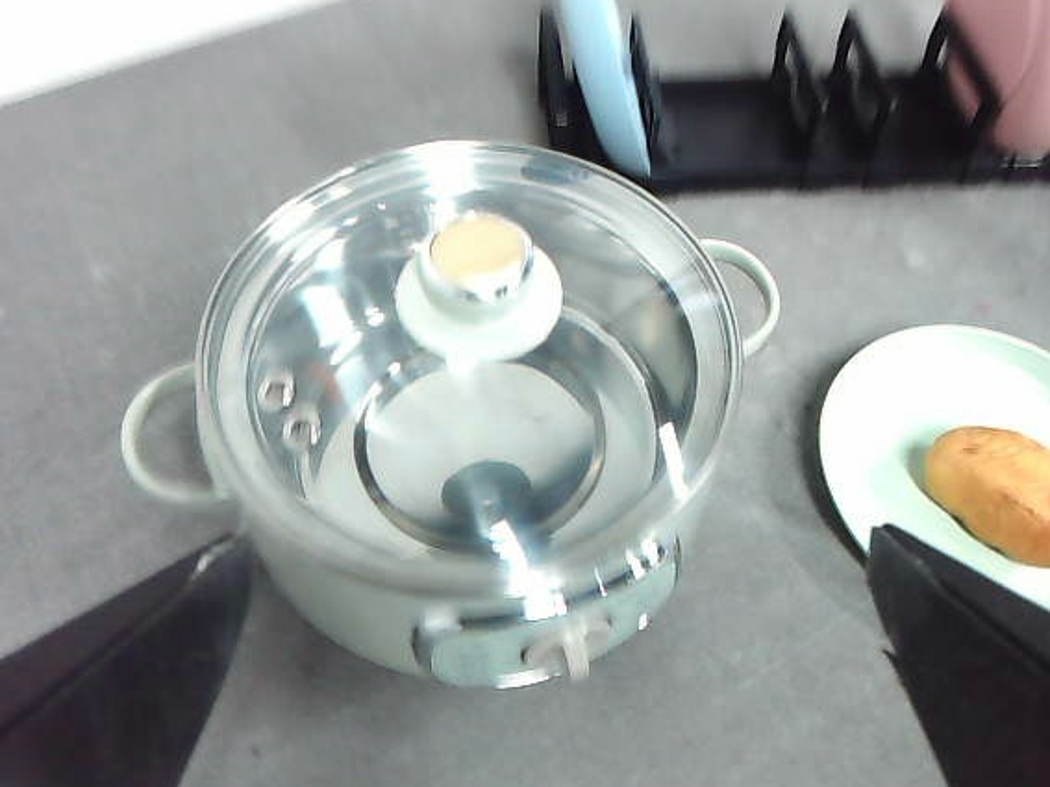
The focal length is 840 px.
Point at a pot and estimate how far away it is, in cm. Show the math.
Pixel: (426, 493)
Edge pixels: (322, 629), (598, 168)
Span in the image = sqrt((598 - 322)^2 + (629 - 168)^2) = 537 px
Actual span ≈ 26.3 cm
Depth = focal length * actual span / span in the image = 840 * 26.3 / 537 = 41.1 cm
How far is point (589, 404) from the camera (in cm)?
49.4
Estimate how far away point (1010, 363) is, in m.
0.565
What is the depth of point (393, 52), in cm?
71.8
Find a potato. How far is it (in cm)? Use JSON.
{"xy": [999, 480], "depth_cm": 45.8}
